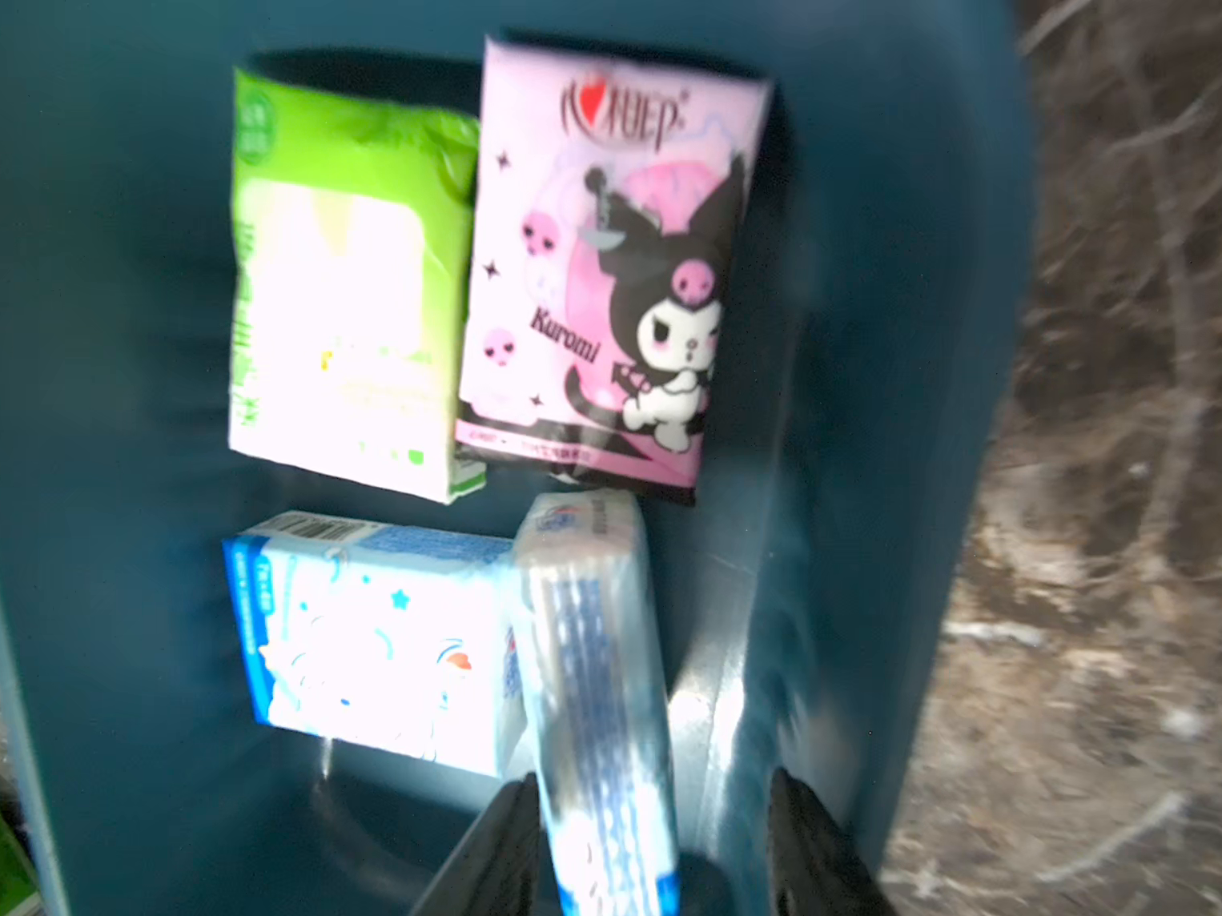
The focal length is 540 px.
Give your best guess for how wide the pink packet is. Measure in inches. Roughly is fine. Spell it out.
two inches
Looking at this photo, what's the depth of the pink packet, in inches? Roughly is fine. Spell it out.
four inches
